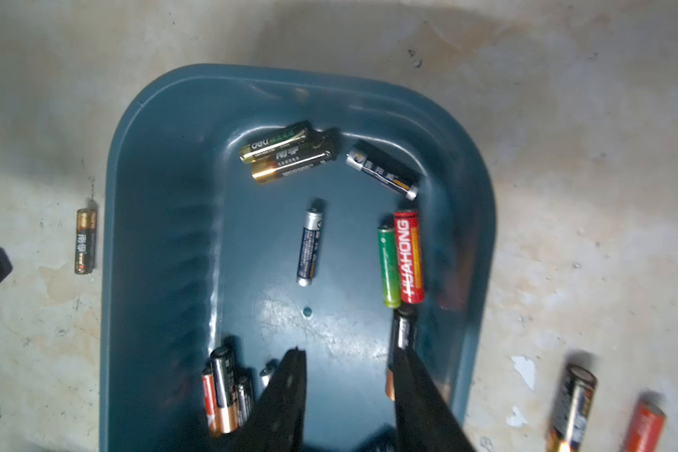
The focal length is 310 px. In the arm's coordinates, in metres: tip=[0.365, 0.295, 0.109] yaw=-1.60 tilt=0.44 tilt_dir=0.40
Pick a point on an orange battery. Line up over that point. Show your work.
Orange battery: at (647, 423)
Where the gripper would land: (372, 275)
Error right in the image ~ 0.143 m
Error up in the image ~ -0.062 m
Image right, in the arm's axes = (cos(yaw), sin(yaw)) = (cos(-1.60), sin(-1.60)) = (-0.029, -1.000)
Image up, in the arm's axes = (-sin(yaw), cos(yaw)) = (1.000, -0.029)
Move = error right * image right + error up * image up = 0.143 * (-0.029, -1.000) + (-0.062) * (1.000, -0.029) = (-0.066, -0.141) m
New position = tip + move = (0.365, 0.295) + (-0.066, -0.141) = (0.299, 0.154) m
Length of the move = sqrt((-0.066)**2 + (-0.141)**2) = 0.156 m
Lined up to begin with (within 0.02 m)? 0.156 >= 0.02, so no
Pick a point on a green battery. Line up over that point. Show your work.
Green battery: at (386, 230)
Where the gripper would land: (372, 275)
Error right in the image ~ 0.008 m
Error up in the image ~ 0.027 m
Image right, in the arm's axes = (cos(yaw), sin(yaw)) = (cos(-1.60), sin(-1.60)) = (-0.029, -1.000)
Image up, in the arm's axes = (-sin(yaw), cos(yaw)) = (1.000, -0.029)
Move = error right * image right + error up * image up = 0.008 * (-0.029, -1.000) + 0.027 * (1.000, -0.029) = (0.027, -0.009) m
New position = tip + move = (0.365, 0.295) + (0.027, -0.009) = (0.392, 0.286) m
Length of the move = sqrt(0.027**2 + (-0.009)**2) = 0.028 m
Lined up to begin with (within 0.02 m)? 0.028 >= 0.02, so no
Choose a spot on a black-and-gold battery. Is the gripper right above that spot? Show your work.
Black-and-gold battery: at (85, 244)
Where the gripper would land: (372, 275)
Error right in the image ~ -0.200 m
Error up in the image ~ 0.007 m
Image right, in the arm's axes = (cos(yaw), sin(yaw)) = (cos(-1.60), sin(-1.60)) = (-0.029, -1.000)
Image up, in the arm's axes = (-sin(yaw), cos(yaw)) = (1.000, -0.029)
Move = error right * image right + error up * image up = -0.200 * (-0.029, -1.000) + 0.007 * (1.000, -0.029) = (0.013, 0.200) m
New position = tip + move = (0.365, 0.295) + (0.013, 0.200) = (0.378, 0.495) m
Length of the move = sqrt(0.013**2 + 0.200**2) = 0.200 m
Lined up (within 0.02 m)? 0.200 >= 0.02, so no
